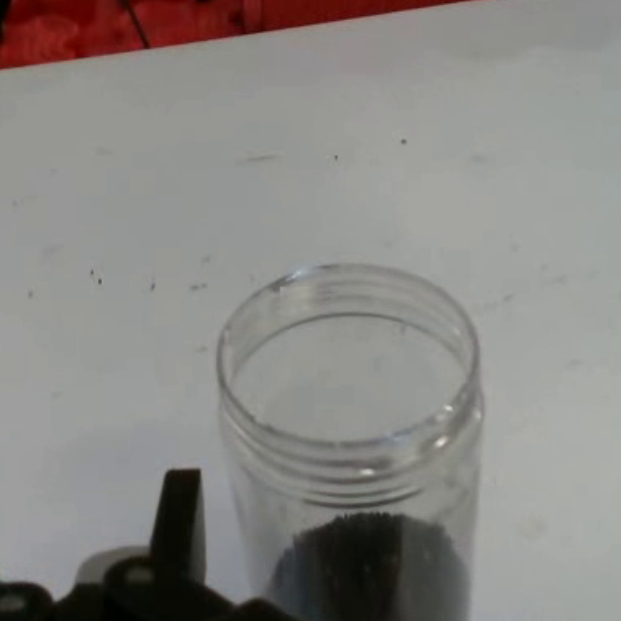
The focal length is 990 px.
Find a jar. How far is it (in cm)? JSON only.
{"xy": [349, 362], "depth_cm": 26.2}
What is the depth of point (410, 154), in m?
0.610
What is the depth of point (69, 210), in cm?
61.4
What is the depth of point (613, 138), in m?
0.593
